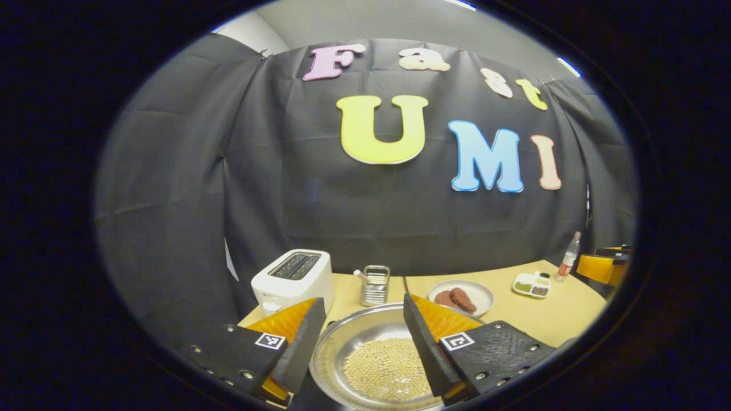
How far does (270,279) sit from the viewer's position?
1.008 feet

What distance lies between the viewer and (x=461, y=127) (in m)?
0.597

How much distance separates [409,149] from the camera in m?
0.624

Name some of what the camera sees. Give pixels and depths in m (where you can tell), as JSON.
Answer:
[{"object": "wooden table", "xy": [548, 319]}, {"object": "wire utensil holder", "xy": [375, 284]}, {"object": "white toaster", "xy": [294, 279], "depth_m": 0.323}, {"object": "shiny steel pot", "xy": [348, 342]}]

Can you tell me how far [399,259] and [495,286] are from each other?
41.0 cm

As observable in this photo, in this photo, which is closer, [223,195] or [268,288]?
[268,288]

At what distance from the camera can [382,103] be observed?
611 mm

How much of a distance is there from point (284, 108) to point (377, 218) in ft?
2.226

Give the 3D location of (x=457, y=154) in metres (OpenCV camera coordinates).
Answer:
(0.359, -0.240, 0.616)

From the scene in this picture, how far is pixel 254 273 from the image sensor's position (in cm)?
69.9

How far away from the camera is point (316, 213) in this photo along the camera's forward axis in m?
0.675

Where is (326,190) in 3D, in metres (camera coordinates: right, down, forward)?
(-0.140, -0.080, 0.661)

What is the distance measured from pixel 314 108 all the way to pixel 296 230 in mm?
580

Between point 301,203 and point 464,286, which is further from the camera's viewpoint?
point 301,203

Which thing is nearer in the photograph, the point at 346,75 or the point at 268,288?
the point at 268,288

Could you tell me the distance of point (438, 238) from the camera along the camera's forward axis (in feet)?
2.169

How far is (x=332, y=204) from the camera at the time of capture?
0.668m

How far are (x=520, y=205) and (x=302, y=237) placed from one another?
37.99 inches
